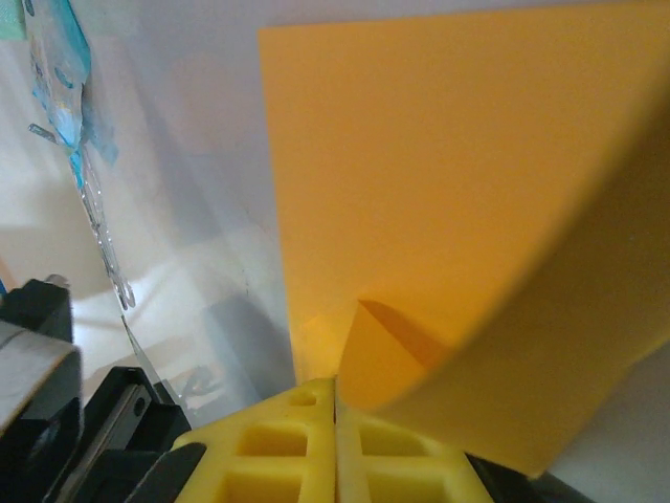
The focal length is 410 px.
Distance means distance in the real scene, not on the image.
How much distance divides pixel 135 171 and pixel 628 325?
22.4 centimetres

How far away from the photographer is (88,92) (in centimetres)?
24.9

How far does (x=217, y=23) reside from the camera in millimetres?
92

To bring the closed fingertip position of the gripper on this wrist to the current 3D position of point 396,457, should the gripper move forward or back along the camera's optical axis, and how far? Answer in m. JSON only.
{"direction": "back", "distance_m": 0.033}

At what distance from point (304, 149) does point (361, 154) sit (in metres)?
0.016

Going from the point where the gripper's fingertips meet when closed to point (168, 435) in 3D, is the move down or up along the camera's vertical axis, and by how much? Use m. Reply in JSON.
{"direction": "down", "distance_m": 0.035}

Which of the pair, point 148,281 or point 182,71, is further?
point 148,281

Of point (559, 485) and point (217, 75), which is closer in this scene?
point (559, 485)

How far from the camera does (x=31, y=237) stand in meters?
0.579

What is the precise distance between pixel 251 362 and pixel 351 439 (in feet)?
0.323

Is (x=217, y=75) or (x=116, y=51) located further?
(x=116, y=51)

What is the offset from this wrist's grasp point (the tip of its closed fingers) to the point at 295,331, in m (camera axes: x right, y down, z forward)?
(-0.011, -0.013, 0.010)

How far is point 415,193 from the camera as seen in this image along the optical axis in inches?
2.29

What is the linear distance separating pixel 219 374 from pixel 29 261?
1.736ft

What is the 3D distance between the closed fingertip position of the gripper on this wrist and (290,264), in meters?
0.033

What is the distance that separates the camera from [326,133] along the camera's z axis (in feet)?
0.229

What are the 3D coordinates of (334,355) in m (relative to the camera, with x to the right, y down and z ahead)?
(0.000, 0.023, 0.092)

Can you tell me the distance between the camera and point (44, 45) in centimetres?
25.1

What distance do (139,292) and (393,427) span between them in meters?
0.358

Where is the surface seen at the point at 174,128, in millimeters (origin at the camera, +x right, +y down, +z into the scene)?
(-55, -42, 141)

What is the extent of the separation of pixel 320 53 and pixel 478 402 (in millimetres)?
58

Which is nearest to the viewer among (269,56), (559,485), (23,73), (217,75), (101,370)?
(559,485)

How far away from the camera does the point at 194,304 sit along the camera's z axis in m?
0.205

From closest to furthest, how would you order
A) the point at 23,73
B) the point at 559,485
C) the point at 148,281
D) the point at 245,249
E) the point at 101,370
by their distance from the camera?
the point at 559,485
the point at 245,249
the point at 148,281
the point at 23,73
the point at 101,370

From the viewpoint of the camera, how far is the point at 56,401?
3.06 inches

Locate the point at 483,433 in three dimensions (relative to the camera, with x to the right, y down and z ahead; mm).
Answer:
(23, 27, 62)

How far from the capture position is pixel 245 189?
0.360 ft
